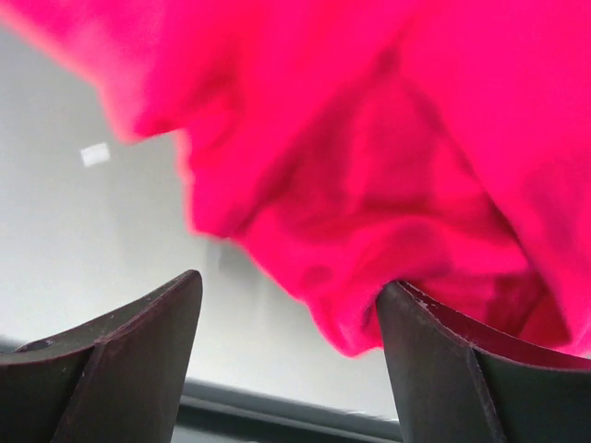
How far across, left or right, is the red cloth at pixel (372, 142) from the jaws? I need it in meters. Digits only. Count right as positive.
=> 0.030
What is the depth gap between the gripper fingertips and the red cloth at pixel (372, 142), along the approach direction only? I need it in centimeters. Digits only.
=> 1.9
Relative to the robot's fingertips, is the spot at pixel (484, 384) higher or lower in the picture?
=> lower
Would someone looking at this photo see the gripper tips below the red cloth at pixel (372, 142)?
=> yes
